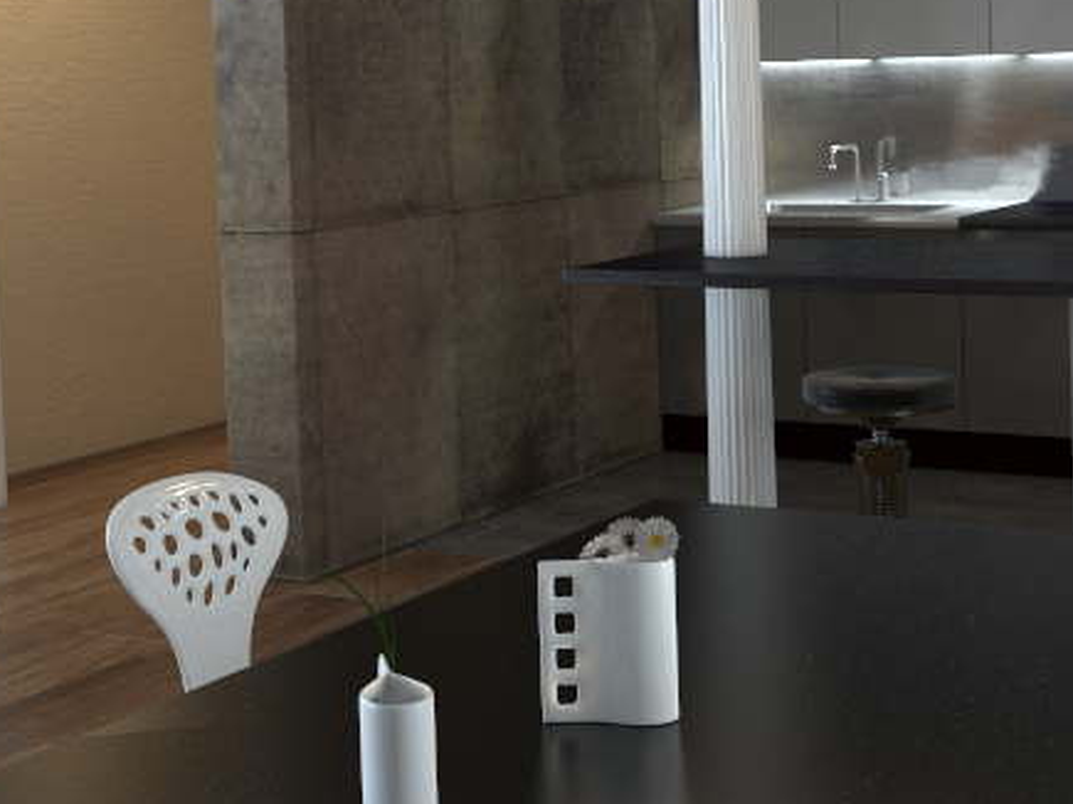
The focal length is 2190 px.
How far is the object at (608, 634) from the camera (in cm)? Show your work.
Endpoints: (623, 517), (623, 724)
Physical size ≈ 24.0 cm
Size in pixels = 724 − 517 = 207 px
Distance = focal length × physical size ÷ size in pixels = 2190 × 24.0 ÷ 207 = 253.9 cm
